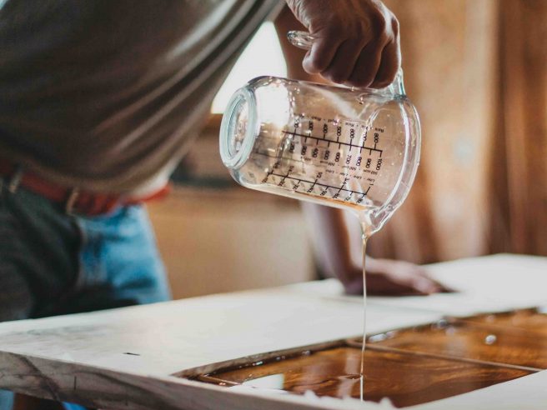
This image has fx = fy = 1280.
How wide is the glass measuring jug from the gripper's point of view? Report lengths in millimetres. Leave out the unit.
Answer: 140
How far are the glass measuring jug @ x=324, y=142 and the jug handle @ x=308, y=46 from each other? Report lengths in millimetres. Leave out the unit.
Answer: 90
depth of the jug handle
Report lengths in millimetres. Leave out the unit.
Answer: 1108
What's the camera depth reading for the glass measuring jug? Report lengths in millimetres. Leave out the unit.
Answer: 1082
